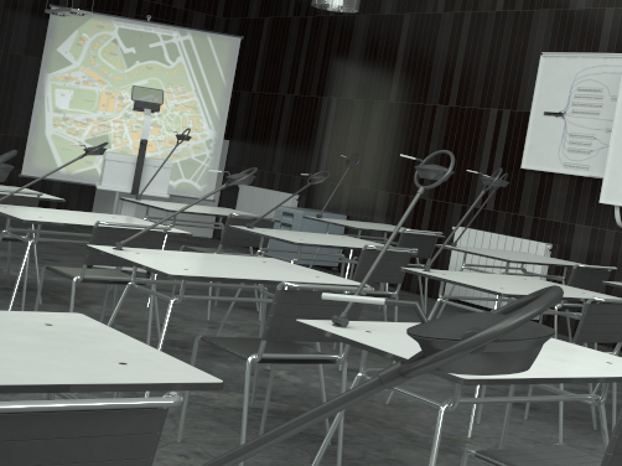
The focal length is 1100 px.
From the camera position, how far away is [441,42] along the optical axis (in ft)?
33.4

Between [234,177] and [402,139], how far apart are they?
626 centimetres

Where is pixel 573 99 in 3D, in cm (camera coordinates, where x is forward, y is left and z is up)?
(881, -212, 108)

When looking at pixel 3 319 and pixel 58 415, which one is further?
pixel 3 319

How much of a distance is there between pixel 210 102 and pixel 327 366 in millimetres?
6149

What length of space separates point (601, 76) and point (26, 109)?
6377mm

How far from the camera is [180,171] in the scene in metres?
11.7

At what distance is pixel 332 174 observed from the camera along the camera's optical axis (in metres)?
11.3

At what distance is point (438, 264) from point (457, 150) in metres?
1.04

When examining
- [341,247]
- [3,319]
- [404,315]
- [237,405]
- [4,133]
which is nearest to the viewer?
[3,319]

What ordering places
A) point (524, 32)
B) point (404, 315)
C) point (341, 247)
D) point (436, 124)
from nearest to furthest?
1. point (341, 247)
2. point (404, 315)
3. point (524, 32)
4. point (436, 124)

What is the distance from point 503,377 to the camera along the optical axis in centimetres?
272

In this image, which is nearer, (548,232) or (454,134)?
(548,232)

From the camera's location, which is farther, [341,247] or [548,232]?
[548,232]

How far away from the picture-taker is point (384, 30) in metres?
10.9

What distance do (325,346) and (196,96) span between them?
5.59 m

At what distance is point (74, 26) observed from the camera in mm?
11361

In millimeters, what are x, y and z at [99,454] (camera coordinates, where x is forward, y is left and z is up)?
(1857, 349, -364)

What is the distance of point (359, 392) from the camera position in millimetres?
921

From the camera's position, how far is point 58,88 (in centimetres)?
1137

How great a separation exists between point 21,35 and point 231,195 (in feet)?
9.63

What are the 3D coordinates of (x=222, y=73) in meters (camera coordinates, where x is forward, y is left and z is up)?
(11.72, 0.95, 1.71)

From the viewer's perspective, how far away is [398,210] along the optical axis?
1043 centimetres
